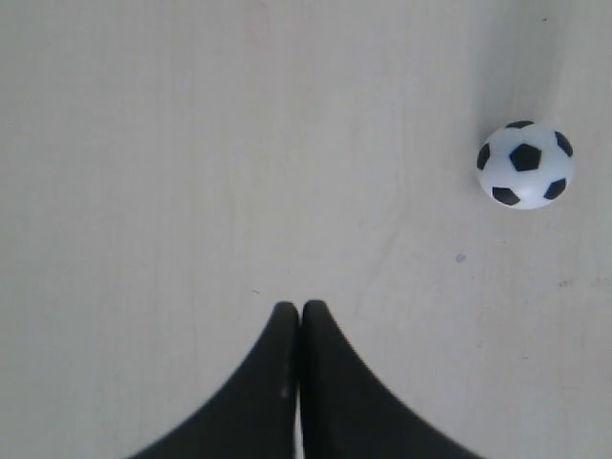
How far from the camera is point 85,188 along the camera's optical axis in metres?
0.199

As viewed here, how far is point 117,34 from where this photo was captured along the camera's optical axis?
0.627 feet

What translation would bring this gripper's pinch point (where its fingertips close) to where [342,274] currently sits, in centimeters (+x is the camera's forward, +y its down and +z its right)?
(9.2, -0.3, 1.8)

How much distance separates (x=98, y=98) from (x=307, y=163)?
0.090m

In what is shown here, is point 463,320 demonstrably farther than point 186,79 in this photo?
Yes

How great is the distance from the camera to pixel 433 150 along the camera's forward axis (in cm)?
20.7

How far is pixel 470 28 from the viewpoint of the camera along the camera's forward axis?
201 mm

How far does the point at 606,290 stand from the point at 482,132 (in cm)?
9.7

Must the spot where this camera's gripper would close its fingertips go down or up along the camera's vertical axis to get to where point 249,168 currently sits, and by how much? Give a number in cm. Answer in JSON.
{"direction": "up", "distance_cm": 5.0}

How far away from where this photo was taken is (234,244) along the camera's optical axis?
0.207 metres

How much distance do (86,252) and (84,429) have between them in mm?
81

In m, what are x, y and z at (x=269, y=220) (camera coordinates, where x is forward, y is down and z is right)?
(0.207, 0.004, -0.016)

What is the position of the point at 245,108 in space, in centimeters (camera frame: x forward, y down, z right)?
(19.9, -4.3, -2.5)

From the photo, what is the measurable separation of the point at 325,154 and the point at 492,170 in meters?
0.068

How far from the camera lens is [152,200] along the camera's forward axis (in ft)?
0.661

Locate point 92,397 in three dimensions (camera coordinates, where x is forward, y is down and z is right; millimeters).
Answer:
(211, 83, -94)

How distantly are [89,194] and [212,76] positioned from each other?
0.071 m

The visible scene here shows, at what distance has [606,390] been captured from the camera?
0.230 metres

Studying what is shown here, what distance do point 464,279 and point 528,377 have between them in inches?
2.31

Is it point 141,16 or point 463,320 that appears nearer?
point 141,16

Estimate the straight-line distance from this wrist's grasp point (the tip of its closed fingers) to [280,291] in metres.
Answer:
0.092

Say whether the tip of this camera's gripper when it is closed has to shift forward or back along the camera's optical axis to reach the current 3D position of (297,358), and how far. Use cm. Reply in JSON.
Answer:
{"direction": "back", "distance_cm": 2.9}

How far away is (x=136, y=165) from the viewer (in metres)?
0.199

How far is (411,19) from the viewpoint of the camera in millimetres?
199
